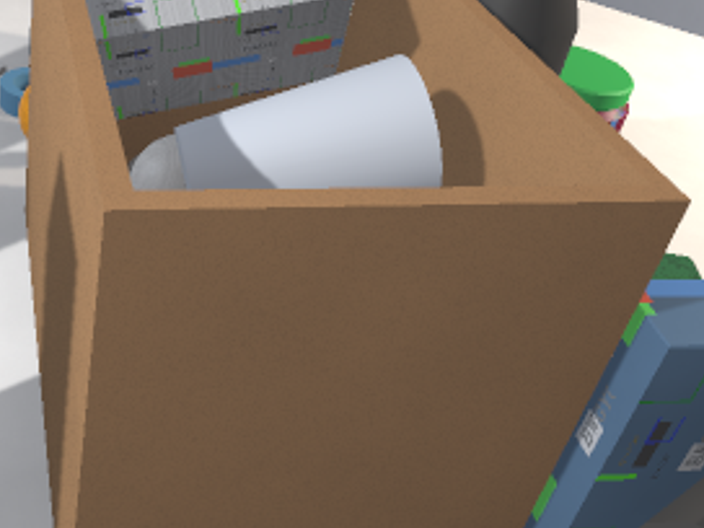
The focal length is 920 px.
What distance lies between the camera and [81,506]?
327mm

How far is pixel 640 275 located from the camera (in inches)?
13.63

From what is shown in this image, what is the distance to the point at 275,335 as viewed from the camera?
0.30 metres

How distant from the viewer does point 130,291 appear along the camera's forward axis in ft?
0.89

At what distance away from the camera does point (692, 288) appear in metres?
0.39

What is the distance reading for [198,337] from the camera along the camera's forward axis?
0.29 metres

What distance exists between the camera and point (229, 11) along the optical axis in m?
0.41
